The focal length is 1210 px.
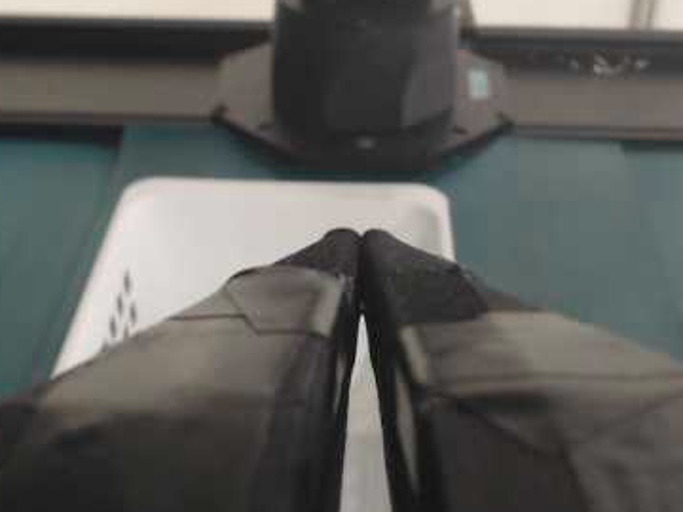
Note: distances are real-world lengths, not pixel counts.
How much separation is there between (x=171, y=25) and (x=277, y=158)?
253 mm

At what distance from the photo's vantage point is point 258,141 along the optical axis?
855mm

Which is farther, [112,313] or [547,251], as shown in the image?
[547,251]

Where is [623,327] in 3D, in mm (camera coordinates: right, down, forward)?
(159, 40, 679)

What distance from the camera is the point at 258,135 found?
0.856 m

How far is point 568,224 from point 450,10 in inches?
6.87

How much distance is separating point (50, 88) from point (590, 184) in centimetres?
43.5

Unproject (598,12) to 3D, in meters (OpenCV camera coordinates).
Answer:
(0.334, -0.317, 1.547)

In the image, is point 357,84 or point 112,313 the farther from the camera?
point 357,84

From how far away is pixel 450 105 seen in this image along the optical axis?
0.888m

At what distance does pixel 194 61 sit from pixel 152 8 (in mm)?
590

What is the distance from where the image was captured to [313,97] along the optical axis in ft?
2.756

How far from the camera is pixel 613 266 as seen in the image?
733mm

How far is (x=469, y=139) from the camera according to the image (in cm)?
85.5

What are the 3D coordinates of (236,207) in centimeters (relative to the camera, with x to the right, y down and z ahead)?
(-5.2, -2.4, 59.5)

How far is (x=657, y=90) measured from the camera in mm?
953

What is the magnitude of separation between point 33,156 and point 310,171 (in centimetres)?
20.2

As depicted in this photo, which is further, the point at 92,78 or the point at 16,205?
the point at 92,78

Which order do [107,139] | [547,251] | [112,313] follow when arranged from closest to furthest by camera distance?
[112,313], [547,251], [107,139]

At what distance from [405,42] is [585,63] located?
0.250m

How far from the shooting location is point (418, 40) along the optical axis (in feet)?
2.674

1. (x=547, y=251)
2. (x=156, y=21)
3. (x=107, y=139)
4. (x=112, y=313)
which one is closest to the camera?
(x=112, y=313)

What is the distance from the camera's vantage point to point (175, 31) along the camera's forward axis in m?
1.034
